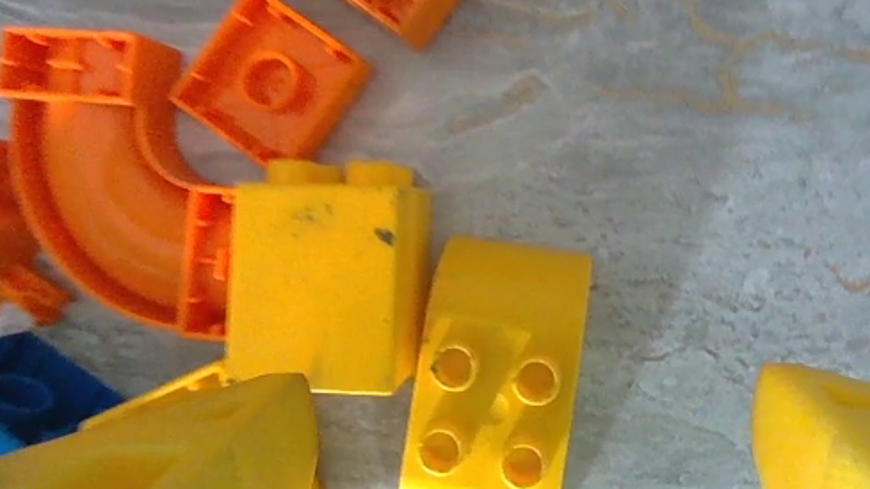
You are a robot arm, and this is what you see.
**In a top-to-bottom list of what's in the photo, would the orange curved lego at (x=116, y=205) be placed after the yellow lego at (x=502, y=338)?**
No

**In a swap of the yellow lego at (x=502, y=338) and the yellow brick at (x=330, y=280), is the yellow brick at (x=330, y=280)'s trip across the image toward the right or left?**
Right

**In this photo, which way should my eyes move to go from the yellow lego at (x=502, y=338) to the yellow brick at (x=330, y=280), right or left?**
Left

**To protect a centred gripper from the orange curved lego at (x=116, y=205), on which side should a bumper pad go, left or right?**
Left

**Nudging the orange curved lego at (x=116, y=205) so it sits further from the image's vertical centre line means moving it which way, right or left?**
Left

